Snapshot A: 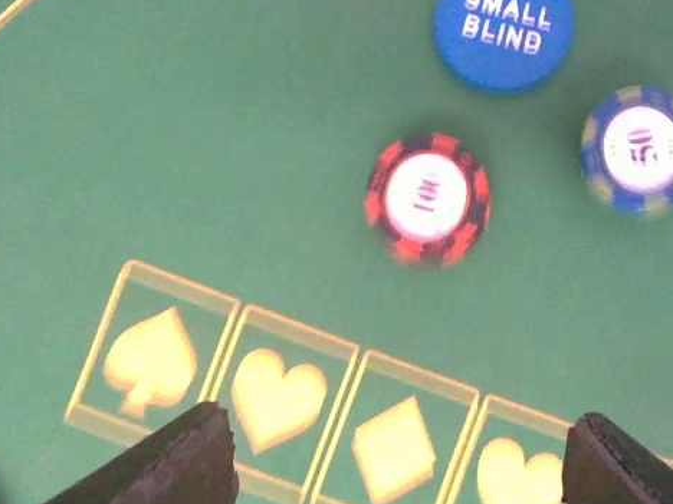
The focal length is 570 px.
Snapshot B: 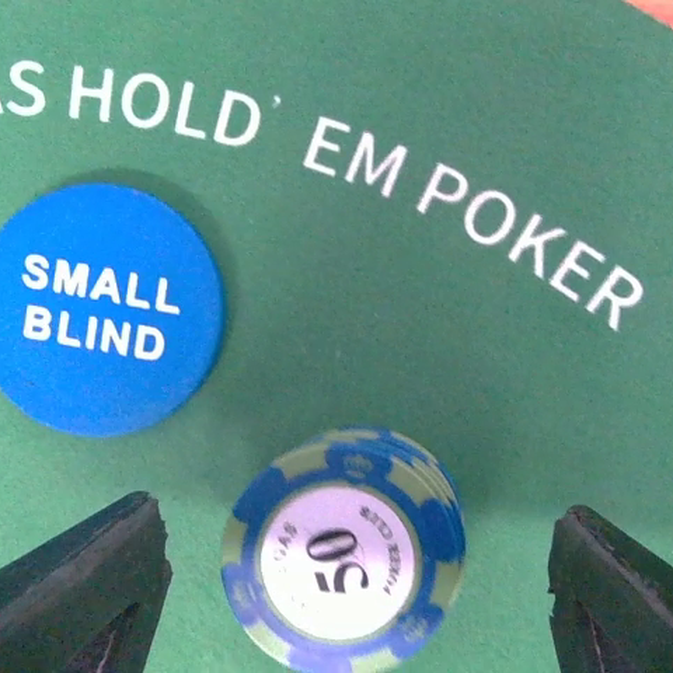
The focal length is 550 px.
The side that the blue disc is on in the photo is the left.
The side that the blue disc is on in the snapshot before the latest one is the right.
